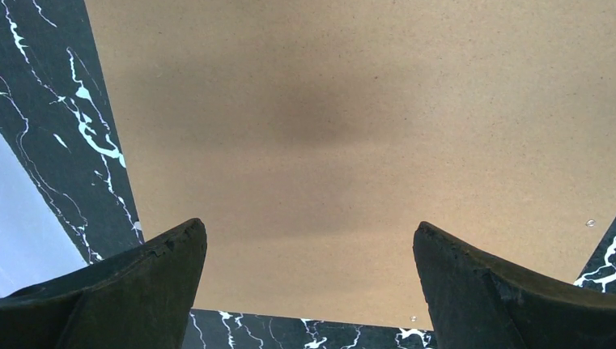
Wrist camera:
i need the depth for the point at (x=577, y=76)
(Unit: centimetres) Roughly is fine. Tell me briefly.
17 centimeters or so.
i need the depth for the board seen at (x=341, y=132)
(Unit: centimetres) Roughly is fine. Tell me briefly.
20 centimeters or so.
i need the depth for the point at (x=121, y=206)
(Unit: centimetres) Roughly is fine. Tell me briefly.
24 centimeters or so.
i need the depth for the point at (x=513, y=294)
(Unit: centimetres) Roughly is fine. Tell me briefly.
7 centimeters or so.
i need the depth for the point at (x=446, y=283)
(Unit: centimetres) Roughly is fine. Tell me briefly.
11 centimeters or so.
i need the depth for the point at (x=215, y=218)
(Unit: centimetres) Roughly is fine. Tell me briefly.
23 centimeters or so.
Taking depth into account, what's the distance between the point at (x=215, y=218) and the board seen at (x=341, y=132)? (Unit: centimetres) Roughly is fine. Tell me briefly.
~10 centimeters
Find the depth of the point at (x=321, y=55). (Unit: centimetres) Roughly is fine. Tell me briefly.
18 centimeters.
